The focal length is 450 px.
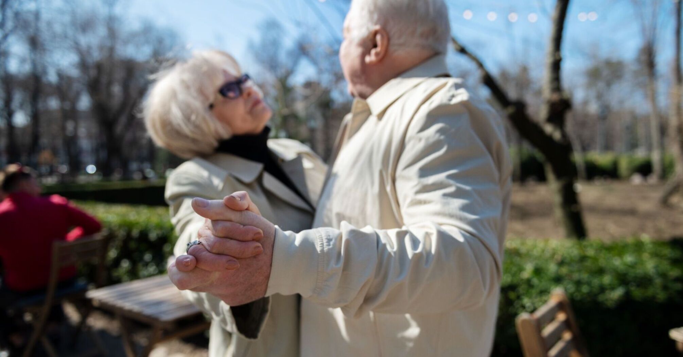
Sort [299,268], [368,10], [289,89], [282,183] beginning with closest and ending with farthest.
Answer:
[299,268] < [368,10] < [282,183] < [289,89]

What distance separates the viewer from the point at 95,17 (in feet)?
69.4

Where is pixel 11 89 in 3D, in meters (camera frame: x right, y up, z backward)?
(-14.65, 3.94, -19.81)

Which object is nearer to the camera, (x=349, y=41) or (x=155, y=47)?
(x=349, y=41)

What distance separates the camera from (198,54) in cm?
167

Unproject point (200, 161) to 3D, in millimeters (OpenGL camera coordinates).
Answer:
(-460, 55, -1464)

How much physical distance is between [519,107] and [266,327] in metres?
4.48

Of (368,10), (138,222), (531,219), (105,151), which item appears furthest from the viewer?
(105,151)

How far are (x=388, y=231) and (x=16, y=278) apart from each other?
4446 millimetres

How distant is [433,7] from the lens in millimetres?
1230

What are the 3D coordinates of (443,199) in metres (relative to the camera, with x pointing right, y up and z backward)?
(0.22, -0.04, -0.96)

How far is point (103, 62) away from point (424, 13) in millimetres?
24897

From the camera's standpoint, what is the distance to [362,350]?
1.17 m

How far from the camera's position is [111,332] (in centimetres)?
510

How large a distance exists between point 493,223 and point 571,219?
5001 millimetres

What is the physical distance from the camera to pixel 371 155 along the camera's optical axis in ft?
3.95

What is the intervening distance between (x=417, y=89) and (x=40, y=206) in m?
4.40

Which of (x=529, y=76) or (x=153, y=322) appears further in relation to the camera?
(x=529, y=76)

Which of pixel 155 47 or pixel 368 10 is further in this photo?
pixel 155 47

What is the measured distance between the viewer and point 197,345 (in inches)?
183

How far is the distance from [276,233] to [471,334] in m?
0.67

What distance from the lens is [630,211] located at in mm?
10195

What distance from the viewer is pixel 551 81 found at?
523cm
